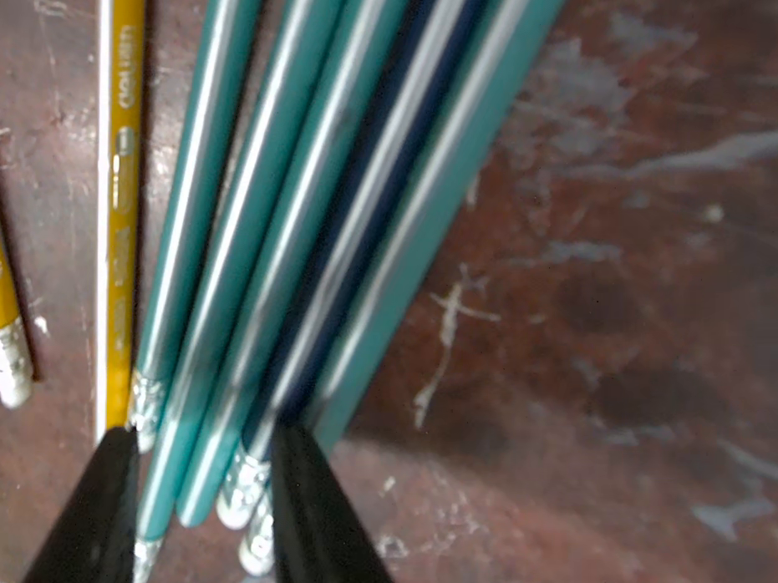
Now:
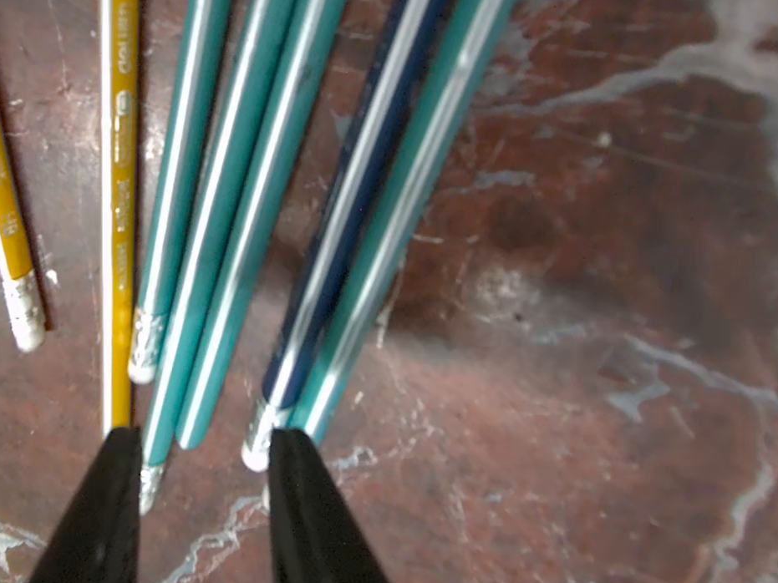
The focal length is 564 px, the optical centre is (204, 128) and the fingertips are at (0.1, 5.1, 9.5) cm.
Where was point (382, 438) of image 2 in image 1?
[416, 531]
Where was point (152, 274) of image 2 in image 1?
[154, 332]
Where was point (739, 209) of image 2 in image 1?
out of view
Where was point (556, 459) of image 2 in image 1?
[624, 573]
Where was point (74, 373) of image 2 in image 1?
[65, 430]
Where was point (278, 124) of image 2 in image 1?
[308, 173]
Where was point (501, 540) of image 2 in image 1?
out of view
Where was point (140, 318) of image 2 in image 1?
[139, 382]
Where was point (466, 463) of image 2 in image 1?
[514, 566]
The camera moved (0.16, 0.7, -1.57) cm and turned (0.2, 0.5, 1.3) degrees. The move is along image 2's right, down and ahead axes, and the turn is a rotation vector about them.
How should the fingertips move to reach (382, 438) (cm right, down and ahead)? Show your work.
Match in image 1: (416, 531)
Lens distortion: small
Corrected for the turn = (416, 531) rotated by (-0.2, -0.5, -1.3) degrees = (420, 528)
Disparity in y = 528 - 438 = 90 px
Pixels from centre = 528 - 128 = 400 px
Depth = (focal length * move down - pixels from centre * move ahead) / disparity = (564 * 0.7 - 400 * (-1.57)) / 90 = (394.8 - (-628)) / 90 = 1022.8 / 90 = 11.4 cm
Right of the camera ~ 3.6 cm
Down from the camera ~ 5.9 cm
From the fingertips = (right, down, depth) - fingertips = (3.6, 5.9, 11.4) - (0.1, 5.1, 9.5) = (3.5, 0.8, 1.9) cm
If I closed now, would that point be between the fingertips? maybe
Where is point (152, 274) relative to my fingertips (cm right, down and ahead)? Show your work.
Match in image 1: (154, 332)
Lens distortion: small
Corrected for the turn = (154, 332) rotated by (-0.2, -0.5, -1.3) degrees = (154, 336)
Disparity in y = 336 - 274 = 62 px
Pixels from centre = 336 - 128 = 208 px
Depth = (focal length * move down - pixels from centre * move ahead) / disparity = (564 * 0.7 - 208 * (-1.57)) / 62 = (394.8 - (-326.56)) / 62 = 721.36 / 62 = 11.6 cm
Right of the camera ~ -1.1 cm
Down from the camera ~ 2.8 cm
From the fingertips = (right, down, depth) - fingertips = (-1.1, 2.8, 11.6) - (0.1, 5.1, 9.5) = (-1.2, -2.3, 2.1) cm
If I closed now, would that point be between the fingertips? no
